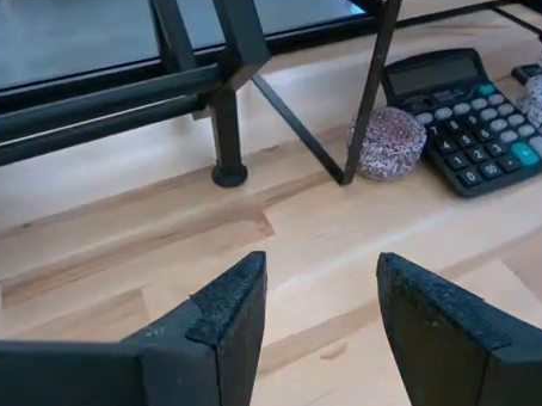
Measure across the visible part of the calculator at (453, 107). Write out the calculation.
Actual span ≈ 14.9 cm
Edges: (412, 57), (515, 183)
Span in pixels = √((515 - 412)² + (183 - 57)²) = 163 px
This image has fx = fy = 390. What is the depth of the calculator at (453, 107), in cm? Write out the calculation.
Depth = focal length × actual span / span in pixels = 390 × 14.9 / 163 = 35.7 cm
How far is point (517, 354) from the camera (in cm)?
5.5
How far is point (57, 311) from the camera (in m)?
0.249
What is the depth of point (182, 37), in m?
0.324
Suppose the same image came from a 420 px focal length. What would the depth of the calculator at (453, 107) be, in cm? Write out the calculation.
Depth = focal length × actual span / span in pixels = 420 × 14.9 / 163 = 38.4 cm
